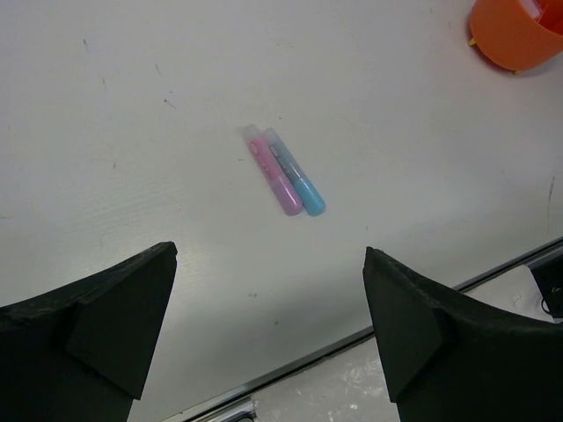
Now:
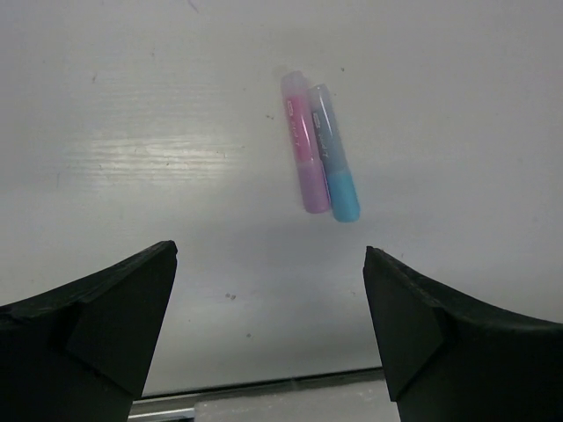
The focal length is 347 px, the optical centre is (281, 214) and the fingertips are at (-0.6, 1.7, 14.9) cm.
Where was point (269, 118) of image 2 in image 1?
[241, 160]
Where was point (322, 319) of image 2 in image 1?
[327, 294]
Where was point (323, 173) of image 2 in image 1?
[290, 184]
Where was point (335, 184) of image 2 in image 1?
[301, 189]
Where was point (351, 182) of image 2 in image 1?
[311, 185]
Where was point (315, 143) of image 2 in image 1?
[278, 166]
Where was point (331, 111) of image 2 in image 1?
[281, 143]
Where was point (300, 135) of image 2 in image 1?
[266, 163]
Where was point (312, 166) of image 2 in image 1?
[281, 181]
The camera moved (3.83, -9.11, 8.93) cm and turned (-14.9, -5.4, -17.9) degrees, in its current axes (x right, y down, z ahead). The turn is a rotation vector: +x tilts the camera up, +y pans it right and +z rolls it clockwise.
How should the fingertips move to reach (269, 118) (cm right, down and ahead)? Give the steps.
In image 1: (241, 160)
Lens distortion: small
Without the rotation = (241, 160) rotated by (14.9, 5.4, 17.9) degrees = (306, 58)
Parallax in y = 58 - 118 = -60 px
Pixels from centre = 58 - 214 = -156 px
Depth = (focal length · move down - pixels from centre · move ahead) / parallax = (347 · (-9.11) - (-156) · 8.93) / (-60) = (-3161.17 - (-1393.08)) / (-60) = -1768.09 / (-60) = 29.5 cm
Right of the camera = (x - centre x) · depth / focal length = (269 - 281) · 29.5 / 347 = -1.0 cm
Down from the camera = (y - centre y) · depth / focal length = (118 - 214) · 29.5 / 347 = -8.2 cm
From the fingertips = (right, down, depth) - fingertips = (-1.0, -8.2, 29.5) - (-0.6, 1.7, 14.9) = (-0.4, -9.9, 14.6) cm
Would closing now pinch that exact spot? no
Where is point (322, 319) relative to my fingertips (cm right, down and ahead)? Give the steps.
In image 1: (327, 294)
Lens distortion: small
Without the rotation = (327, 294) rotated by (14.9, 5.4, 17.9) degrees = (346, 219)
Parallax in y = 219 - 319 = -100 px
Pixels from centre = 219 - 214 = 5 px
Depth = (focal length · move down - pixels from centre · move ahead) / parallax = (347 · (-9.11) - 5 · 8.93) / (-100) = (-3161.17 - 44.65) / (-100) = -3205.82 / (-100) = 32.1 cm
Right of the camera = (x - centre x) · depth / focal length = (322 - 281) · 32.1 / 347 = 3.8 cm
Down from the camera = (y - centre y) · depth / focal length = (319 - 214) · 32.1 / 347 = 9.7 cm
From the fingertips = (right, down, depth) - fingertips = (3.8, 9.7, 32.1) - (-0.6, 1.7, 14.9) = (4.4, 8.0, 17.2) cm
Would closing now pinch that exact spot? no
